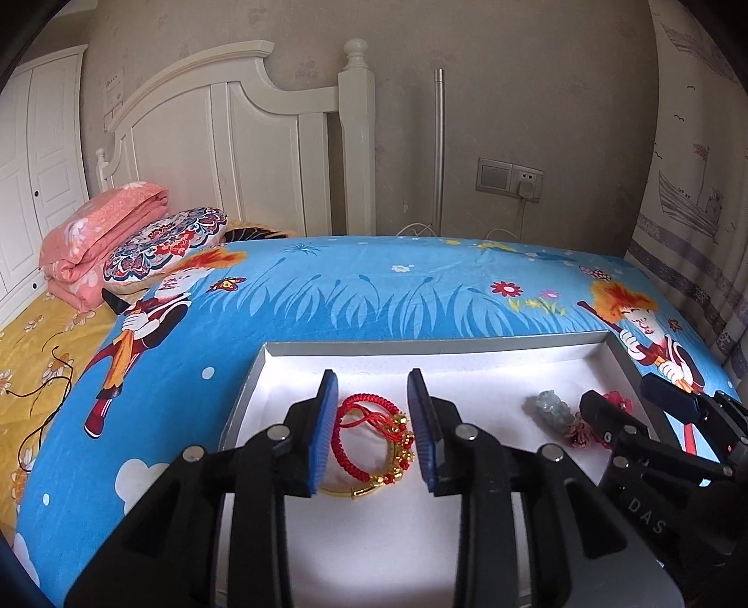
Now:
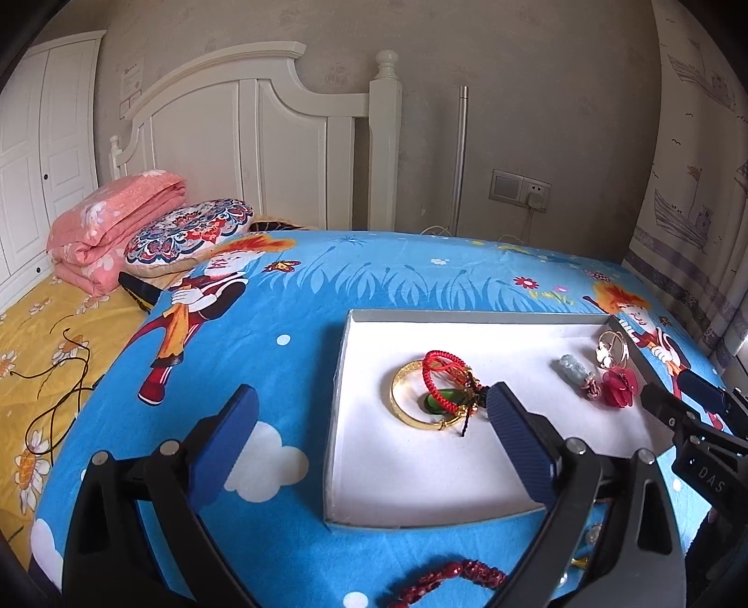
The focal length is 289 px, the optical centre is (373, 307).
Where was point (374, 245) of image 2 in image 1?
[328, 253]
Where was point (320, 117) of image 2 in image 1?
[291, 116]
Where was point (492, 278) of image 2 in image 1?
[464, 286]
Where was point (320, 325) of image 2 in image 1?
[247, 355]
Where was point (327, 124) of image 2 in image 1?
[298, 122]
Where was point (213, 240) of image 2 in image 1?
[182, 253]
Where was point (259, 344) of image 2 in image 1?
[186, 377]
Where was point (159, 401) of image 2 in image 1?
[99, 434]
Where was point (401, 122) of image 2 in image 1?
[376, 114]
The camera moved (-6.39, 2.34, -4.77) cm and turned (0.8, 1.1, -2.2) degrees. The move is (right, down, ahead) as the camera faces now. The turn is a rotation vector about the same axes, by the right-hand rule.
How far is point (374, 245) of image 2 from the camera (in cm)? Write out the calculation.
In image 1: (328, 253)
Lens distortion: small
With the camera's turn undone = (328, 253) rotated by (-0.8, -1.1, 2.2) degrees = (324, 255)
Shift in x = 324 - 374 = -50 px
Pixels from centre = 324 - 373 = -49 px
Depth = (focal length × move right - pixels from centre × move ahead) / shift = (289 × (-6.39) - (-49) × (-4.77)) / (-50) = (-1846.71 - 233.73) / (-50) = -2080.44 / (-50) = 41.6 cm
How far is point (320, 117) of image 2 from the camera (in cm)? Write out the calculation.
In image 1: (291, 116)
Lens distortion: too large to triangulate
Depth by eye ≈ 68.0 cm
